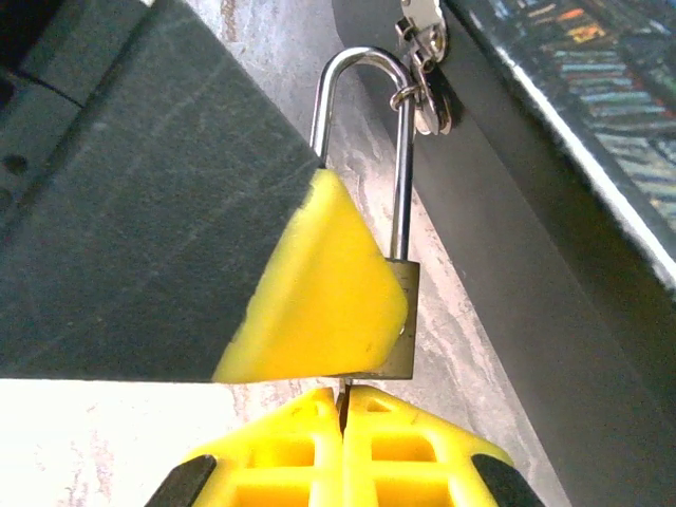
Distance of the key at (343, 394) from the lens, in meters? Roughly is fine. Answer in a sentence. The key at (343, 394) sits 0.09 meters from the camera.
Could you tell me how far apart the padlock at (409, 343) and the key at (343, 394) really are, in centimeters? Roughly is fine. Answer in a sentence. The direct distance between the padlock at (409, 343) and the key at (343, 394) works out to 2 centimeters.
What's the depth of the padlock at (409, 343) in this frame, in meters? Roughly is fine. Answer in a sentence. The camera is separated from the padlock at (409, 343) by 0.09 meters.
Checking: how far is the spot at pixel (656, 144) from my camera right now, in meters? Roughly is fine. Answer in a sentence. Along the camera's viewing axis, the spot at pixel (656, 144) is 0.06 meters out.
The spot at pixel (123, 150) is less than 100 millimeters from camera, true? Yes
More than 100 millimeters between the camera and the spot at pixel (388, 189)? Yes
